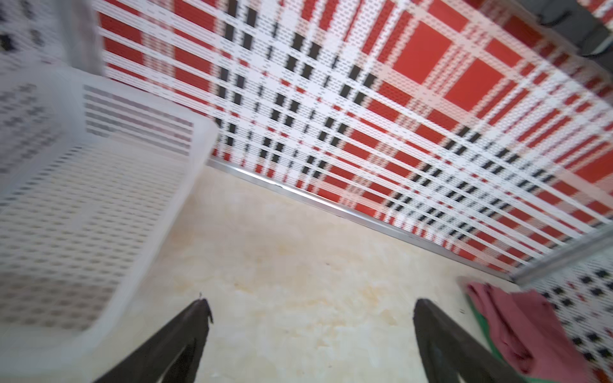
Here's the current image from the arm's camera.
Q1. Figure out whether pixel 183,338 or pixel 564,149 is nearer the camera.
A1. The nearer one is pixel 183,338.

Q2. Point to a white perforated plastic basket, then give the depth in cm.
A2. 83,199, 32.1 centimeters

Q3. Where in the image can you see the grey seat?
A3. I can't spot any grey seat.

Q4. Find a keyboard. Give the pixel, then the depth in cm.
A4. I can't spot any keyboard.

